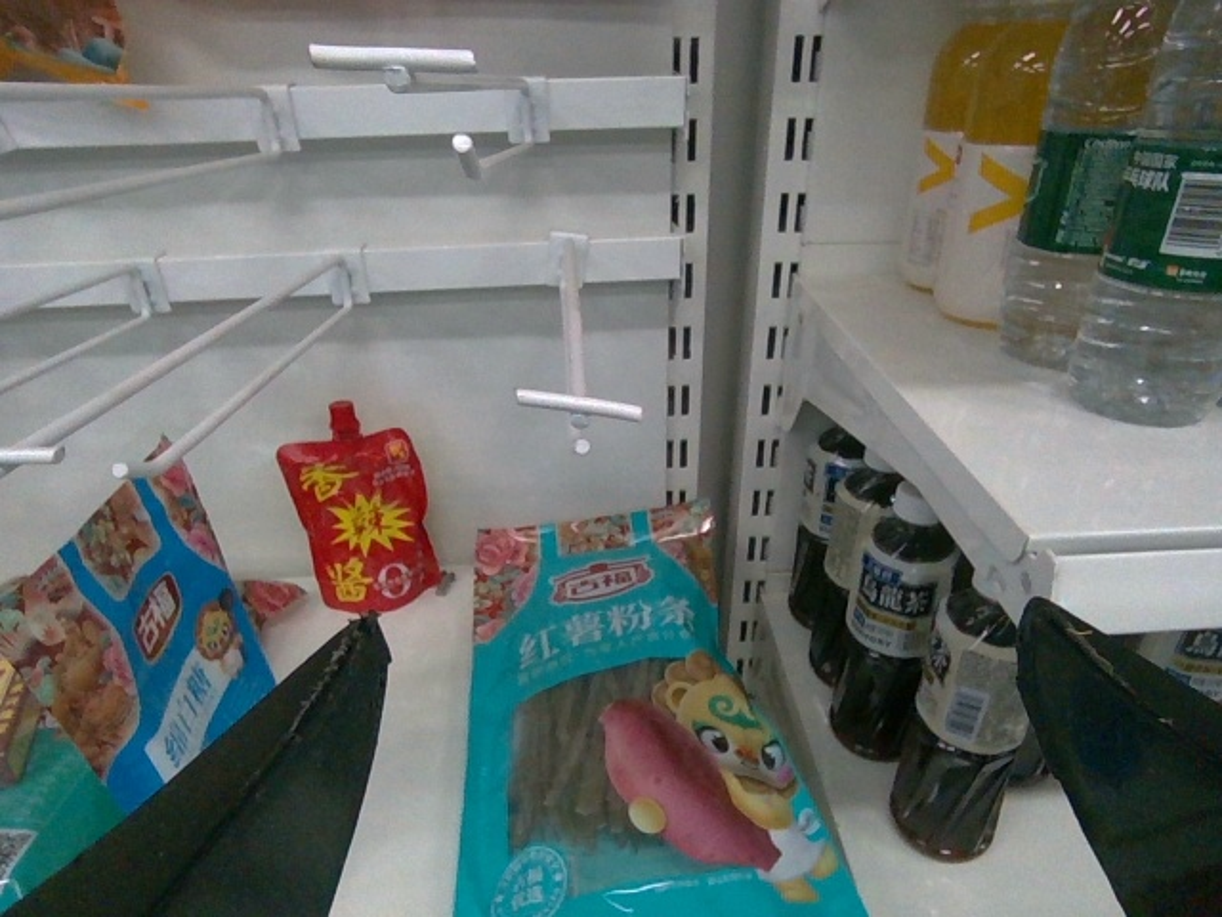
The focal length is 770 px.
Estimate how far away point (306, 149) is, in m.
0.49
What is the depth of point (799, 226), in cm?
55.7
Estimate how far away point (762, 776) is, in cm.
42.7
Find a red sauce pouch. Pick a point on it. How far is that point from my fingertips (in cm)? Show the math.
Where the fingertips would meet: pixel (690, 651), depth ≈ 10.0 cm
Red sauce pouch: pixel (359, 522), depth ≈ 57.9 cm
Ahead = object depth - fingertip depth = 57.9 - 10.0 = 47.9 cm
Right of the fingertips ≈ -20.9 cm
Down from the fingertips ≈ 1.1 cm
Distance = √(ahead² + right² + down²) = √(47.9² + (-20.9)² + 1.1²) = 52.3 cm
